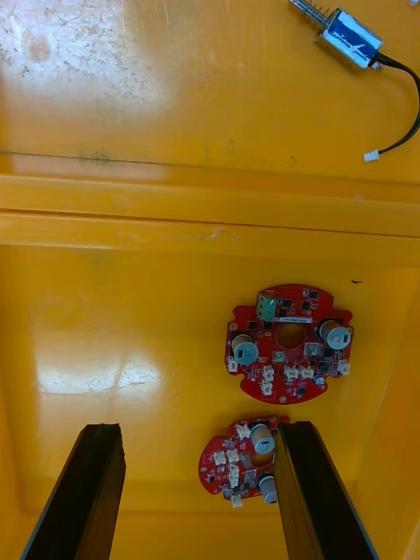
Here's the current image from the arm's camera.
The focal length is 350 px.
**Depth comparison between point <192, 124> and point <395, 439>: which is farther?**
Point <395, 439>

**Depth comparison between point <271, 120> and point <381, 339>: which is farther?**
Point <381, 339>

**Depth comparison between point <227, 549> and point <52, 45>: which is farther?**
Point <227, 549>

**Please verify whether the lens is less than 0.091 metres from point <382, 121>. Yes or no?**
No

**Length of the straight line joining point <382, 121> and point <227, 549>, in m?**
Around 0.362 metres

